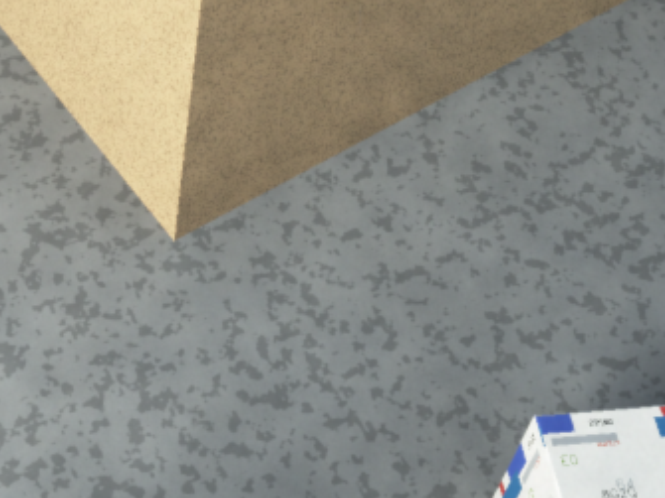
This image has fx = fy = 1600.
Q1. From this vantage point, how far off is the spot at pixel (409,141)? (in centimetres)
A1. The spot at pixel (409,141) sits about 71.8 cm away.

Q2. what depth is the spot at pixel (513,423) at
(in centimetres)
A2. I'd estimate 64.5 cm.

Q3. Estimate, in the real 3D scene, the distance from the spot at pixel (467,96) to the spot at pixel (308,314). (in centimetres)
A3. Around 14.4 cm.

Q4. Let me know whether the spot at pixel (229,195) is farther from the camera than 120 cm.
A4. No

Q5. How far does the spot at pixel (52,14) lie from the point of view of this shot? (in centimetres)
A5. I'd estimate 66.6 cm.

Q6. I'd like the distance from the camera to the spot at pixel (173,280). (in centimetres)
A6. The camera is 65.9 cm from the spot at pixel (173,280).

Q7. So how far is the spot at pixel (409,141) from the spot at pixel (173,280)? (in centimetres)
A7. It's about 13.1 cm.

